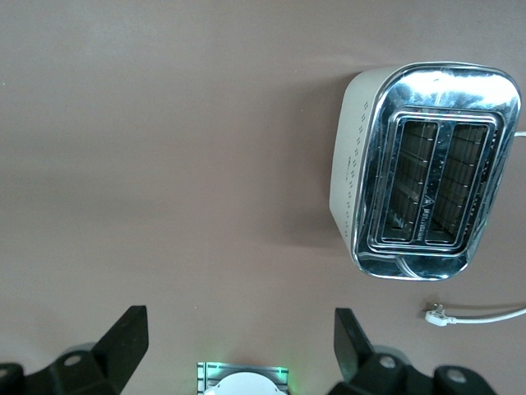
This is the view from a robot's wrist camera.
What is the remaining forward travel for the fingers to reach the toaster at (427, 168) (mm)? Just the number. 188
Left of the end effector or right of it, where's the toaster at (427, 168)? right
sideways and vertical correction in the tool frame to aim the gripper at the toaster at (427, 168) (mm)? right 189; up 72
